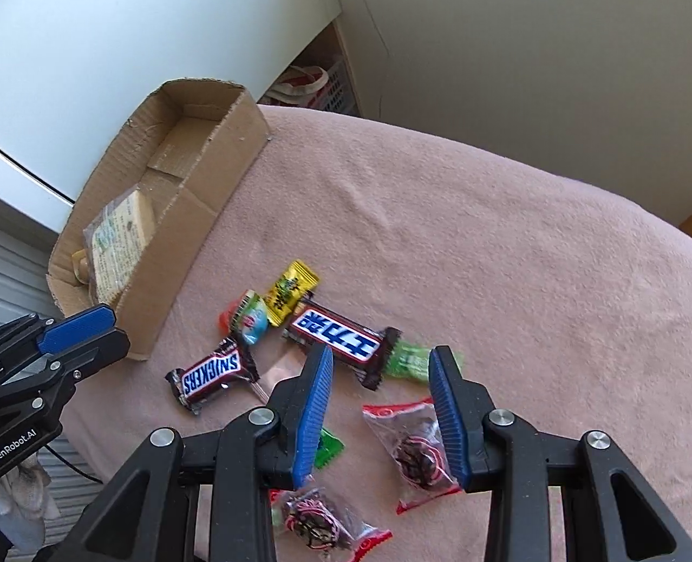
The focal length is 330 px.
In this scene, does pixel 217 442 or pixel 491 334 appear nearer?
pixel 217 442

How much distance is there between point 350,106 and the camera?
2.628 ft

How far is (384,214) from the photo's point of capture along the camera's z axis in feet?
0.809

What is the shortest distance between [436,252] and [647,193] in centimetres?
68.2

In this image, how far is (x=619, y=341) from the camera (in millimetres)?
173

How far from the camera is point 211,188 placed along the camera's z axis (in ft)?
0.851

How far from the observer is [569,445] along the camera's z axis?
0.203 feet

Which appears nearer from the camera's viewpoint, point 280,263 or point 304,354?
point 304,354

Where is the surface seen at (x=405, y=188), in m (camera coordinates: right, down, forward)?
(0.045, -0.072, 0.250)

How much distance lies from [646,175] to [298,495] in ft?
2.633

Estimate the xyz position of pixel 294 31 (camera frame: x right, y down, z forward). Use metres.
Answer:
(-0.107, -0.460, 0.490)

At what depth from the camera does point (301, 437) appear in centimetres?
7.7

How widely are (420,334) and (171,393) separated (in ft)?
0.696

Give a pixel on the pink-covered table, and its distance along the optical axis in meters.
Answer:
[537,263], 0.207 meters

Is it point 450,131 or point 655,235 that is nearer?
point 655,235

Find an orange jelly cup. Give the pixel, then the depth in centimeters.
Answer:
[247,318], 23.3 centimeters

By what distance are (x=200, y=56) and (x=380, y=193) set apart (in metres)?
0.371

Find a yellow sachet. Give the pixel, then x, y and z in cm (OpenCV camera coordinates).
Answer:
(288, 288), at (-4.2, 0.6, 24.1)

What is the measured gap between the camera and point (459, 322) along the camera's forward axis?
0.695ft

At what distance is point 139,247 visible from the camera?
254 mm
